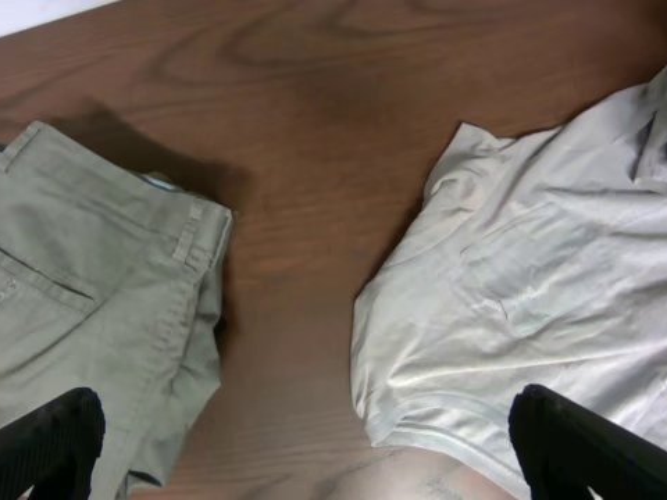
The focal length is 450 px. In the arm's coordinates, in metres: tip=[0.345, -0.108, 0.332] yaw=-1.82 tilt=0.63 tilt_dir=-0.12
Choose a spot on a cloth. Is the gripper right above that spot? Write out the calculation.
Cloth: at (52, 297)
Going straight down, the gripper lands at: (338, 345)
Offset right in the picture ~ -0.213 m
Offset up in the picture ~ 0.038 m
Picture right, in the arm's axes = (cos(yaw), sin(yaw)) = (cos(-1.82), sin(-1.82)) = (-0.247, -0.969)
Picture up, in the arm's axes = (-sin(yaw), cos(yaw)) = (0.969, -0.247)
Move = offset right * picture right + offset up * picture up = -0.213 * (-0.247, -0.969) + 0.038 * (0.969, -0.247) = (0.089, 0.197) m
Goal = tip + move = (0.345, -0.108) + (0.089, 0.197) = (0.434, 0.089) m
Length of the move = sqrt(0.089**2 + 0.197**2) = 0.216 m
Lined up (within 0.02 m)? 0.216 >= 0.02, so no
